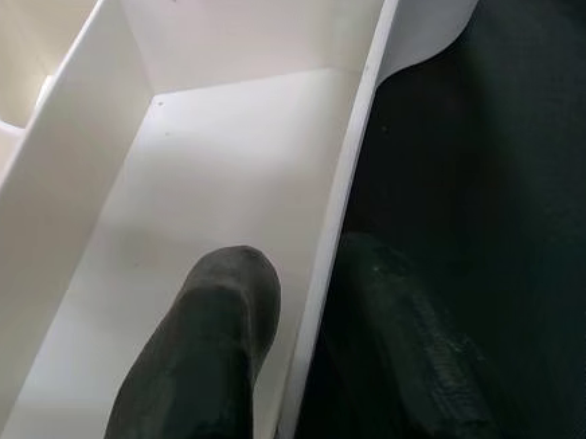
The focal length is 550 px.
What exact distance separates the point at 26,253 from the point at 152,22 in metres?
0.07

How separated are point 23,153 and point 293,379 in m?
0.08

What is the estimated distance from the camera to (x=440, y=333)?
0.07 m

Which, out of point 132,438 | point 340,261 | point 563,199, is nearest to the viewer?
point 132,438

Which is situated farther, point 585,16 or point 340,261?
point 585,16

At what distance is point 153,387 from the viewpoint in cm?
6.1

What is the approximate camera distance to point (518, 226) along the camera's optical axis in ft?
0.42

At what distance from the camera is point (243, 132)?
0.15 meters

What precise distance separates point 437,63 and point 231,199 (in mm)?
65

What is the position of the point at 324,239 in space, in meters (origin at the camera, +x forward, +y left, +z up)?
(0.082, -0.005, -0.003)

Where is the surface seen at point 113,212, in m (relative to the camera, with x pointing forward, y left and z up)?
(0.138, 0.046, 0.002)

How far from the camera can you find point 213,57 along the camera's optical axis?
0.488 feet

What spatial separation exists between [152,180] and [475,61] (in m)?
0.09

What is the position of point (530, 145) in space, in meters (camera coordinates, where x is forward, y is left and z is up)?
(0.137, -0.057, 0.018)

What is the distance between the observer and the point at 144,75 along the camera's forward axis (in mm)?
152

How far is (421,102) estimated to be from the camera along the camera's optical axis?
0.468 feet

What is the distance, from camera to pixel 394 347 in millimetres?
66

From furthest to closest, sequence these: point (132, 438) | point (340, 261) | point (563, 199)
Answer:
point (563, 199), point (340, 261), point (132, 438)

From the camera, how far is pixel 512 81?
0.477 feet

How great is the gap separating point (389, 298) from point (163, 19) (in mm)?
104

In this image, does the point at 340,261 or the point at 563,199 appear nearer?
the point at 340,261

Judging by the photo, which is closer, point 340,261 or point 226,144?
point 340,261

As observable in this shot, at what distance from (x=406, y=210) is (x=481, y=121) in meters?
0.03
